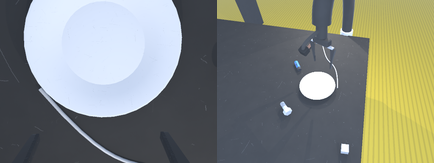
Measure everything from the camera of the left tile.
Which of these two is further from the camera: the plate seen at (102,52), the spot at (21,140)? The spot at (21,140)
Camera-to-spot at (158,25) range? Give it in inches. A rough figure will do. 9 inches
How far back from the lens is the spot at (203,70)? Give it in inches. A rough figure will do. 10 inches
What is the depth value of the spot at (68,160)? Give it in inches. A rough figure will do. 12 inches
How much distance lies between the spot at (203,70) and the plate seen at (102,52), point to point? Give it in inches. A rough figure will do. 5 inches
